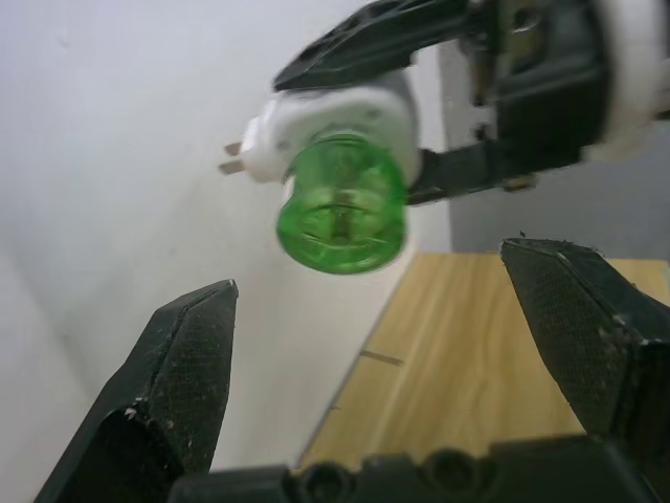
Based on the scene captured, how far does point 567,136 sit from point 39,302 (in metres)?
0.188

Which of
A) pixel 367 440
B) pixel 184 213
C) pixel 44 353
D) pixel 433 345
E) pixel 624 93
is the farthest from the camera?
pixel 433 345

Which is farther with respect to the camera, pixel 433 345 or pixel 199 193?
pixel 433 345

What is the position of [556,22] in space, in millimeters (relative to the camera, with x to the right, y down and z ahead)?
(59, -63, 111)

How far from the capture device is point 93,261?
0.165 m

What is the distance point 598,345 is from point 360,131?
0.314 feet

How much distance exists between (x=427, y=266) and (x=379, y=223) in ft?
1.475

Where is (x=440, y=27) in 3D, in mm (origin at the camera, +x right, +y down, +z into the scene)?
(31, -68, 124)

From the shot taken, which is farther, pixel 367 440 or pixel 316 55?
pixel 367 440

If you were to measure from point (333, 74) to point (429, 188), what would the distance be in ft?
0.191

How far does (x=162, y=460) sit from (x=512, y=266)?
0.085 m

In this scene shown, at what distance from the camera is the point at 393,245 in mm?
137

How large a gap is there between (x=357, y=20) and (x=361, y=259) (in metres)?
0.077

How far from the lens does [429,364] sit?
1.267 ft

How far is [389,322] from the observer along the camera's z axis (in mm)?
459

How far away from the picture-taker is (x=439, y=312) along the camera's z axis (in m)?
0.464

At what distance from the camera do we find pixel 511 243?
0.336ft

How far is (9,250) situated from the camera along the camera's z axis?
0.137 metres

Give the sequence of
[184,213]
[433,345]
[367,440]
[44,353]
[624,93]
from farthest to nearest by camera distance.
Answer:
[433,345]
[367,440]
[184,213]
[44,353]
[624,93]

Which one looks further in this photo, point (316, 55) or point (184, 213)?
point (184, 213)

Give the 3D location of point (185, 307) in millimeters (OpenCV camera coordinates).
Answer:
(-30, 11, 81)

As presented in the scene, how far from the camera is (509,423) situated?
31.2 cm

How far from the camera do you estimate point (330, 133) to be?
0.449ft
